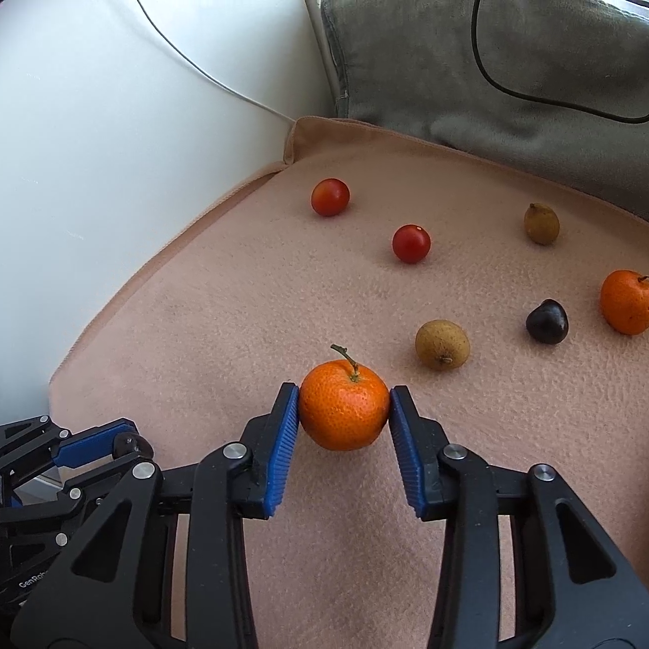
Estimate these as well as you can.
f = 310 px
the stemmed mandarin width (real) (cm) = 3.7
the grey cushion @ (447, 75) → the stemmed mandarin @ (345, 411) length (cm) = 28.8
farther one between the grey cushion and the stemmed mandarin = grey cushion
